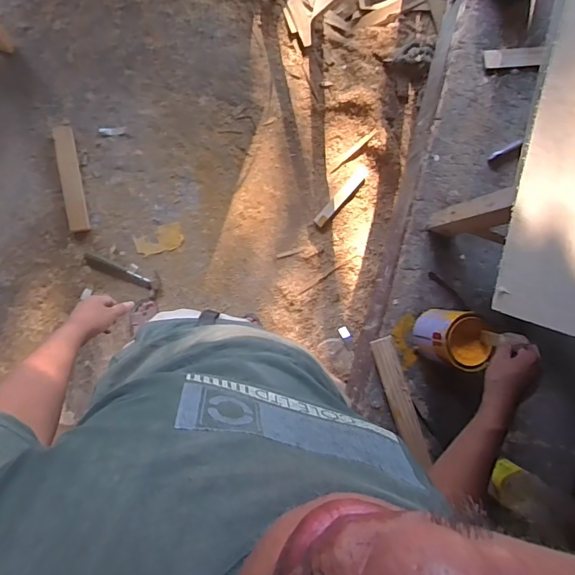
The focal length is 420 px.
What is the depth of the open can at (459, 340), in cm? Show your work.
Edge pixels: (412, 336), (497, 336)
Real size: about 16.9 cm
Size in the image = 497 - 412 = 85 px
Distance = focal length * real size / size in the image = 420 * 16.9 / 85 = 83.5 cm
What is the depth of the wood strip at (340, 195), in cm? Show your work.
Edge pixels: (367, 167), (315, 226)
Real size: about 30.7 cm
Size in the image = sqrt((367 - 315)^2 + (226 - 167)^2) = 79 px
Distance = focal length * real size / size in the image = 420 * 30.7 / 79 = 163.2 cm
